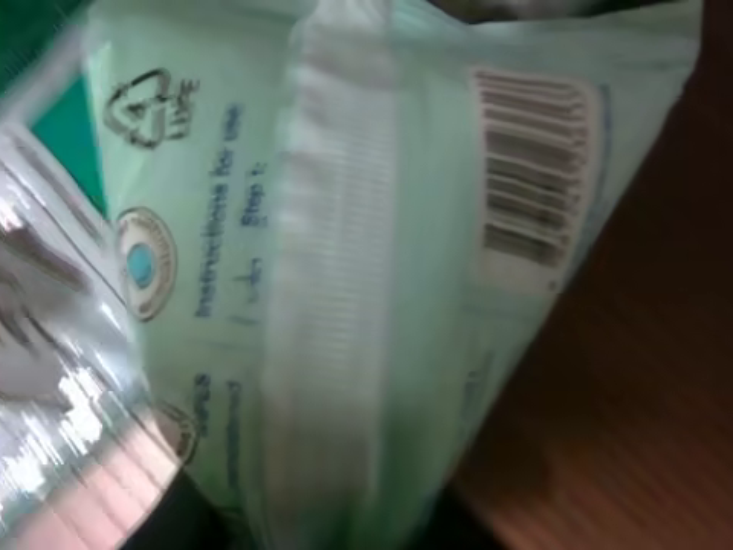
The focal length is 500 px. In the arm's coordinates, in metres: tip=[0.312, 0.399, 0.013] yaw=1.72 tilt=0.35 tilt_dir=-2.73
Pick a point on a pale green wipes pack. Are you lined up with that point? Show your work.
Pale green wipes pack: at (374, 155)
Where the gripper would land: (297, 430)
Error right in the image ~ 0.015 m
Error up in the image ~ 0.056 m
Image right, in the arm's axes = (cos(yaw), sin(yaw)) = (cos(1.72), sin(1.72)) = (-0.149, 0.989)
Image up, in the arm's axes = (-sin(yaw), cos(yaw)) = (-0.989, -0.149)
Move = error right * image right + error up * image up = 0.015 * (-0.149, 0.989) + 0.056 * (-0.989, -0.149) = (-0.058, 0.006) m
Target = tip + move = (0.312, 0.399) + (-0.058, 0.006) = (0.254, 0.405) m
Distance to move = sqrt((-0.058)**2 + 0.006**2) = 0.058 m
Lined up (within 0.02 m)? 0.058 >= 0.02, so no
